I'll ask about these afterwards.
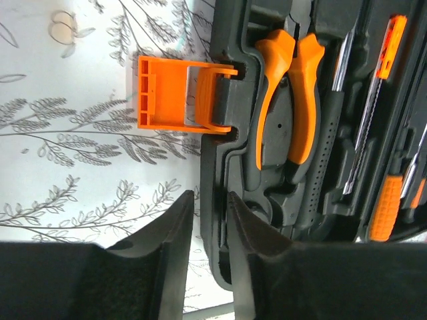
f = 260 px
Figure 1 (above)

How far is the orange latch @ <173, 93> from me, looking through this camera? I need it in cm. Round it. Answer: 14 centimeters
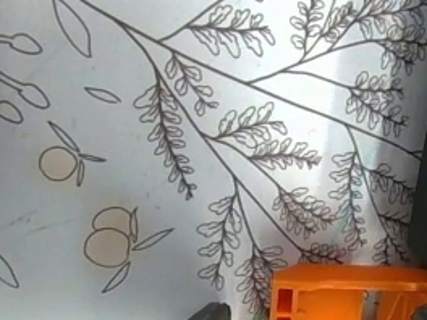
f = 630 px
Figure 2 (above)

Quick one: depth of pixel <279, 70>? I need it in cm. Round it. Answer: 14 centimeters
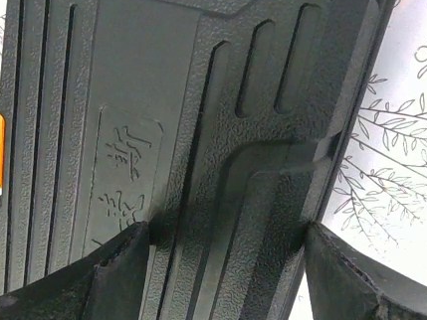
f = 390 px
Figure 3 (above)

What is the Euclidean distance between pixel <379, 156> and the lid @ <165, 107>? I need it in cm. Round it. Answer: 10 centimeters
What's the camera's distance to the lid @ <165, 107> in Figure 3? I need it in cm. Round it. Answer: 13 centimeters
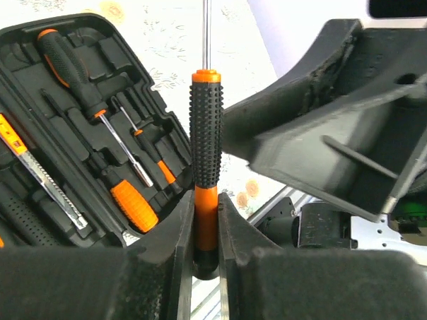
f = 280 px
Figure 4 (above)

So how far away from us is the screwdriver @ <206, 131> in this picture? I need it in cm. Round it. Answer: 10 centimeters
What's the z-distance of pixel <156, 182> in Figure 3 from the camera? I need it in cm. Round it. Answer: 14 centimeters
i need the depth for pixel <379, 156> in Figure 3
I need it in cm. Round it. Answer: 17 centimeters
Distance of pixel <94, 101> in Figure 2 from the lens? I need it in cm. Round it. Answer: 13 centimeters
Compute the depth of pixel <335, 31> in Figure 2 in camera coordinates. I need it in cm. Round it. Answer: 14 centimeters
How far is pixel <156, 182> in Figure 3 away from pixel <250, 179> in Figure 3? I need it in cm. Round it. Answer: 4 centimeters
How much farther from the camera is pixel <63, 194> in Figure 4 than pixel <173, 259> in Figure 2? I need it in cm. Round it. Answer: 12 centimeters
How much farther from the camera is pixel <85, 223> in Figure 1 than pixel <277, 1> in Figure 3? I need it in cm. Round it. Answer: 3 centimeters
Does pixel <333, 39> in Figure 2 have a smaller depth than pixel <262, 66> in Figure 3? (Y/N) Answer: N
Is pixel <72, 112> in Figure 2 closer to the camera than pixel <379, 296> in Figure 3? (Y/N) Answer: N
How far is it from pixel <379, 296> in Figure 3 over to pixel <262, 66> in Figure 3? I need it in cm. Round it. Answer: 7 centimeters
